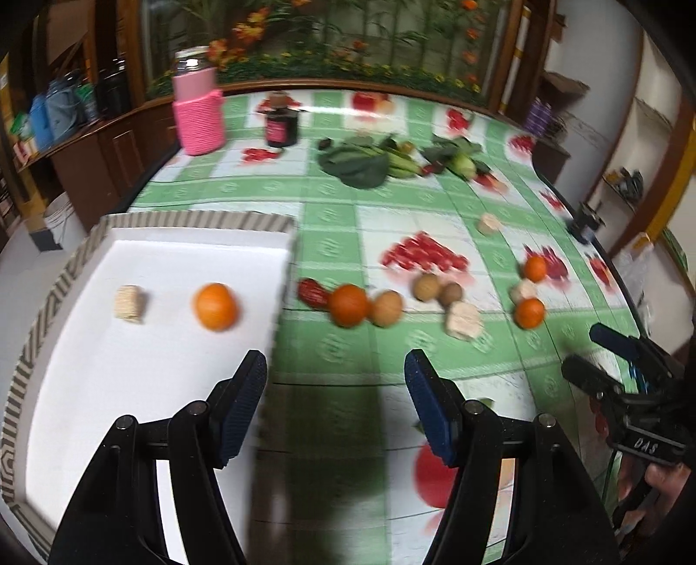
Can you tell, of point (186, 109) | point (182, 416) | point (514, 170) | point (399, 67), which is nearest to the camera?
point (182, 416)

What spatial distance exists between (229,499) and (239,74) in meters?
1.345

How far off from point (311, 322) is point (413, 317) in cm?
8.1

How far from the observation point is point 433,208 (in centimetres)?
30.9

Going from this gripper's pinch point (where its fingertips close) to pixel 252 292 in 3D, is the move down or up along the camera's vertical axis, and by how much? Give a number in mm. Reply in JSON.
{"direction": "up", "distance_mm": 29}

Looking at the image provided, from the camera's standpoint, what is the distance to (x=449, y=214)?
1.001ft

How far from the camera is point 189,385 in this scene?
15.5 cm

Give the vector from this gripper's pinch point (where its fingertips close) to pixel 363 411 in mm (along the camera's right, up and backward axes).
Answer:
(19, -47, -28)

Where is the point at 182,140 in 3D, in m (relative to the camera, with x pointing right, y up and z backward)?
(-0.251, 0.238, -0.341)

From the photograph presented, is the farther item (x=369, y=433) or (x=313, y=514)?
(x=369, y=433)

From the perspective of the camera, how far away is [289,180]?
31.9 centimetres

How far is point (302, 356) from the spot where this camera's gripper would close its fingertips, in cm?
5.8

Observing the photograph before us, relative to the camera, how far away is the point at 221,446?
0.207 ft

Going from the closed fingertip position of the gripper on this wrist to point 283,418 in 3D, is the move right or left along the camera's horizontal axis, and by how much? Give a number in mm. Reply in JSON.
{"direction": "left", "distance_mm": 32}

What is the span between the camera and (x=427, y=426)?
0.081 m

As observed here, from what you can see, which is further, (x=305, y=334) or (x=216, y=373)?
(x=305, y=334)

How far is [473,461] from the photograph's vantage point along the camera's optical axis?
0.166 feet

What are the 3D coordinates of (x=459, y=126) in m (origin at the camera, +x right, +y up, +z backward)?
(0.273, 0.349, -0.470)

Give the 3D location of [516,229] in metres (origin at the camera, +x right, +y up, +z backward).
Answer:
(0.259, 0.079, -0.312)

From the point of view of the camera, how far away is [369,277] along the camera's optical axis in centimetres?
23.1

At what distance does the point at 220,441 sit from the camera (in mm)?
64

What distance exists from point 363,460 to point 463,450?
98 mm

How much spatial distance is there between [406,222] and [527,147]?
0.524 metres

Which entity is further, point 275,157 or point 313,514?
point 275,157

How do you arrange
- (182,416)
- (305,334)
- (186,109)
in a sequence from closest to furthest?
(182,416)
(305,334)
(186,109)

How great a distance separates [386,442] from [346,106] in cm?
55.5

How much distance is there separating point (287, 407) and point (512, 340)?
198 millimetres
